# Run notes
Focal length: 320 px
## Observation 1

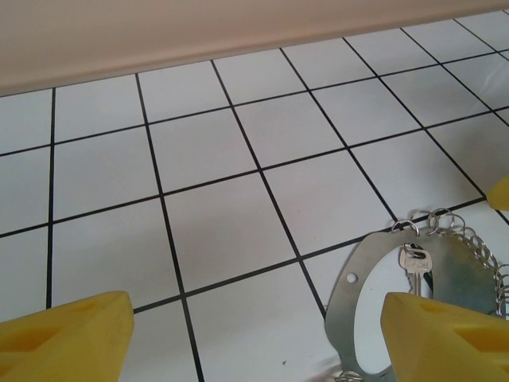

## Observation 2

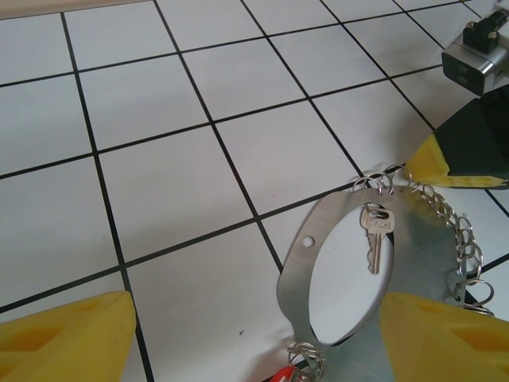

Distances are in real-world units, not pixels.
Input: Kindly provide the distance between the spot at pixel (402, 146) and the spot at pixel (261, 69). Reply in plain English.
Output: It comes to 0.157 m.
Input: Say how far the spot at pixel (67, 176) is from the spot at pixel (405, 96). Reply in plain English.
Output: They're about 0.325 m apart.
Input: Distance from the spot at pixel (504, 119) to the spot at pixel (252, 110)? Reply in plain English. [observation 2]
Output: Estimated: 0.192 m.
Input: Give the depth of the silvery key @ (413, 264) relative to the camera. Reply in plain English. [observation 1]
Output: Depth: 0.264 m.
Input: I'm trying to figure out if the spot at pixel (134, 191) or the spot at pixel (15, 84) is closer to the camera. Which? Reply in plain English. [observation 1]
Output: The spot at pixel (134, 191) is nearer the lens.
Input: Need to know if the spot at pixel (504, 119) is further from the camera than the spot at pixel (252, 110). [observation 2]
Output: No.
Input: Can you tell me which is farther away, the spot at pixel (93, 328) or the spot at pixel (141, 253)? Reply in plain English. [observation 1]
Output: The farther one is the spot at pixel (141, 253).
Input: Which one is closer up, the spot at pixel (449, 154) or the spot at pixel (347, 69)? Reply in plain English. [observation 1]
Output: The spot at pixel (449, 154) is nearer the lens.
